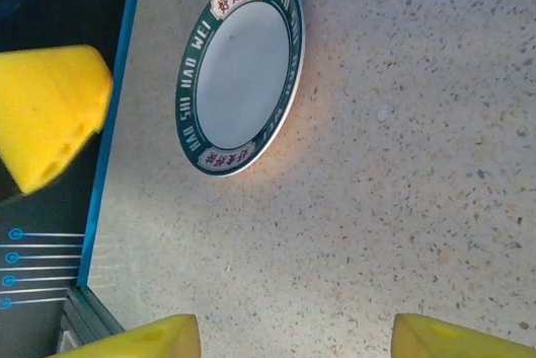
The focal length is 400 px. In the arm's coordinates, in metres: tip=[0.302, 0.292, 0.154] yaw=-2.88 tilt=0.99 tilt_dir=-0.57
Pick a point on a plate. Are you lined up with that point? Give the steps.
Plate: pixel (241, 66)
Where the gripper would land if lowered vertically: (503, 301)
Error right in the image: about -0.194 m
Error up in the image: about 0.196 m
Image right, in the arm's axes = (cos(yaw), sin(yaw)) = (cos(-2.88), sin(-2.88)) = (-0.966, -0.259)
Image up, in the arm's axes = (-sin(yaw), cos(yaw)) = (0.259, -0.966)
Move = error right * image right + error up * image up = -0.194 * (-0.966, -0.259) + 0.196 * (0.259, -0.966) = (0.238, -0.139) m
Goal = tip + move = (0.302, 0.292) + (0.238, -0.139) = (0.540, 0.153) m
Length of the move = sqrt(0.238^2 + (-0.139)^2) = 0.276 m
Lined up (within 0.02 m)? 0.276 >= 0.02, so no
